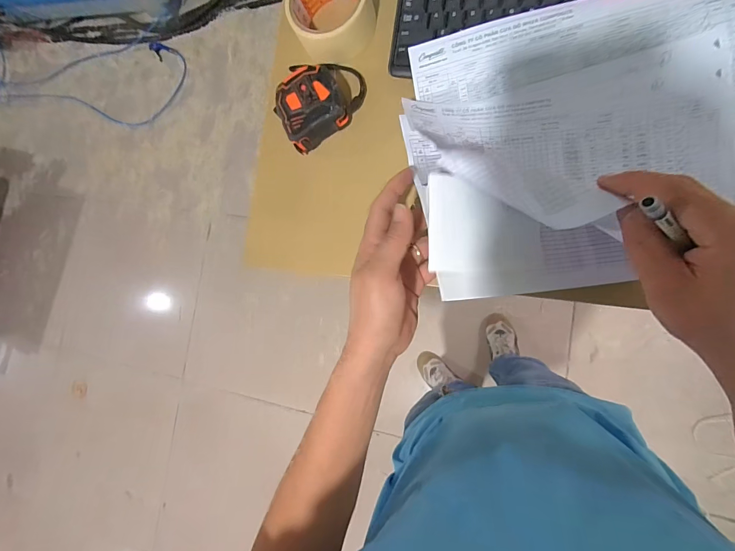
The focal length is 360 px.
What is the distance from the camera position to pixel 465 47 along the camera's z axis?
0.368 metres

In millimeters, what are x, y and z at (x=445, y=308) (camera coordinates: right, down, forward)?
(310, 130, 1418)

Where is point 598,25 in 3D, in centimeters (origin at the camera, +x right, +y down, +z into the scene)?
(21.8, -23.6, 33.7)

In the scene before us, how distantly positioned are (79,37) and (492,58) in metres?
2.695

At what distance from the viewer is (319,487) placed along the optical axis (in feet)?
1.038

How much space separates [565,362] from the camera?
51.61 inches

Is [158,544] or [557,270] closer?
[557,270]

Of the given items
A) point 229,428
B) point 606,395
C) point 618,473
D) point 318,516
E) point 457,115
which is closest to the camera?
point 618,473

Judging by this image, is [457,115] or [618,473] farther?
[457,115]

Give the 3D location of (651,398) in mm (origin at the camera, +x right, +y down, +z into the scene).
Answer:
(957, 416, 1205)

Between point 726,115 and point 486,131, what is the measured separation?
0.675 feet

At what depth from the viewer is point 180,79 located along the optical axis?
5.896ft

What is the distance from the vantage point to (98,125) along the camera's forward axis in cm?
191.3

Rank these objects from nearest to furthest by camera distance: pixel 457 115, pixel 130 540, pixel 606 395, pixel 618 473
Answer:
pixel 618 473 < pixel 457 115 < pixel 606 395 < pixel 130 540

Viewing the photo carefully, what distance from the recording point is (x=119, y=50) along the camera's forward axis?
195.4cm

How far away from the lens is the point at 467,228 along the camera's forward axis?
0.311 metres

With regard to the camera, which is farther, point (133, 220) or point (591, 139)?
point (133, 220)

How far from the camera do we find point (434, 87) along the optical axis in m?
0.385

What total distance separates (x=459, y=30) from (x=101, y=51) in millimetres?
2455

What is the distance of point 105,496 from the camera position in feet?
6.131

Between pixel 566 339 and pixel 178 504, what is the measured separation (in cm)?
186.6

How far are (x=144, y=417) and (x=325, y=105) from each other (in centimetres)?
196.3

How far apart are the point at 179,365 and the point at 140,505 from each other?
75.7 cm
